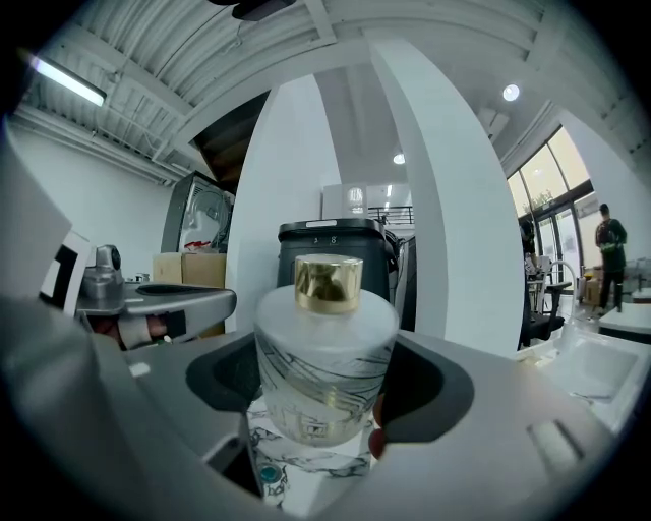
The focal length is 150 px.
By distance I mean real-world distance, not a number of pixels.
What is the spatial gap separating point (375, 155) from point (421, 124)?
5.50 m

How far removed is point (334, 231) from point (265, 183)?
56.6 cm

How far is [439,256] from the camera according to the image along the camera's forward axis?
0.953 ft

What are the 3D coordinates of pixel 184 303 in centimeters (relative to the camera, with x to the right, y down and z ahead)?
(-9.9, 3.3, 8.4)

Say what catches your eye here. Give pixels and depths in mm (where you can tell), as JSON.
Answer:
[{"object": "gold cap", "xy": [329, 282], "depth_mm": 60}, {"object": "frosted glass bottle", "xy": [323, 356]}]

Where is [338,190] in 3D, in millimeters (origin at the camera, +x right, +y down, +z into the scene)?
(149, -796, 1769)

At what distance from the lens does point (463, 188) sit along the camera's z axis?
254 millimetres

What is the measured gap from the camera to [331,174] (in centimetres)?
228.6

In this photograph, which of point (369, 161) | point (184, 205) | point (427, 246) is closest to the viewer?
point (427, 246)

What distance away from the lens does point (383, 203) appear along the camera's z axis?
549.7 centimetres

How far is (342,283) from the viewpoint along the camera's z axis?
60 mm

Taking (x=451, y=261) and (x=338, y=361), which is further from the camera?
(x=451, y=261)

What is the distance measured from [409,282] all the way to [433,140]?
738 millimetres

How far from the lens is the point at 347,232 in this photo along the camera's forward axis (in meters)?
0.65

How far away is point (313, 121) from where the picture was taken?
1568mm

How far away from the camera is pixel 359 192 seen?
169.3 centimetres

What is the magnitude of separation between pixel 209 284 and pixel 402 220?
519.0 centimetres

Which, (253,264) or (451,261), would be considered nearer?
(451,261)
